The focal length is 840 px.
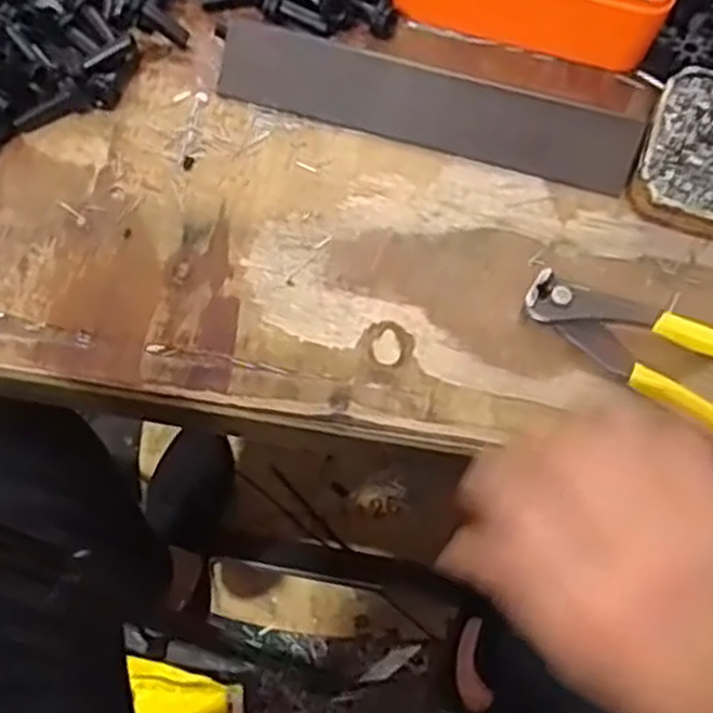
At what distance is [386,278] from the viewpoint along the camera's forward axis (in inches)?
16.66

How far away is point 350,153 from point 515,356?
5.46 inches

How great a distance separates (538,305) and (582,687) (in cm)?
17.9

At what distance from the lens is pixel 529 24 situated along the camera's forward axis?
0.466 m

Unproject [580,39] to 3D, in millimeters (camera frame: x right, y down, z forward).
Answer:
(118, -169, 466)

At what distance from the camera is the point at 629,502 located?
0.911 ft

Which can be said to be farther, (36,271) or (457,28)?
(457,28)

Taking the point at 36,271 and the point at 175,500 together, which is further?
the point at 175,500

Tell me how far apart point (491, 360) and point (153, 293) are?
16.8 cm

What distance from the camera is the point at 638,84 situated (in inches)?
18.55

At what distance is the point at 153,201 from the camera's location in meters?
0.426

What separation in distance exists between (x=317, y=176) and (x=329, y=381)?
0.374 feet

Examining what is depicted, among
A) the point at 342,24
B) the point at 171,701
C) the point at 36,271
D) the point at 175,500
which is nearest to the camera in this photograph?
the point at 36,271

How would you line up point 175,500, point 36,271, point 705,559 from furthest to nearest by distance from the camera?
1. point 175,500
2. point 36,271
3. point 705,559

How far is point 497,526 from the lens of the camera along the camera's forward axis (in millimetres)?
304

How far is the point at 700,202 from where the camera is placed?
0.431 m

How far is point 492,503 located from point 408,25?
11.39 inches

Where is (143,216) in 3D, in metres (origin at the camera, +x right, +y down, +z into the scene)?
(-0.109, -0.071, 0.422)

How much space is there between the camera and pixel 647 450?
0.301m

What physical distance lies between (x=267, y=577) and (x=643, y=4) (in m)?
0.803

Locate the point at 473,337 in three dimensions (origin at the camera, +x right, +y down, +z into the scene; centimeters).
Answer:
(5.6, -0.9, 41.2)

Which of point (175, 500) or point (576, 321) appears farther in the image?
point (175, 500)

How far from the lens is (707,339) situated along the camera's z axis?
0.404m
